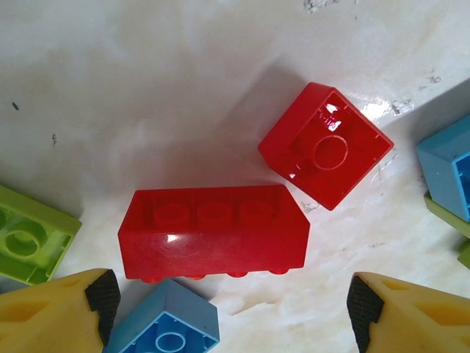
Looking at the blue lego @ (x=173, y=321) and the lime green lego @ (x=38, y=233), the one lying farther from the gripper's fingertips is the lime green lego.
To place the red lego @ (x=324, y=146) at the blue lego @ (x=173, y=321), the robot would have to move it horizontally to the left in the image.
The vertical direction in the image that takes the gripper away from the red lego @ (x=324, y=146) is down.
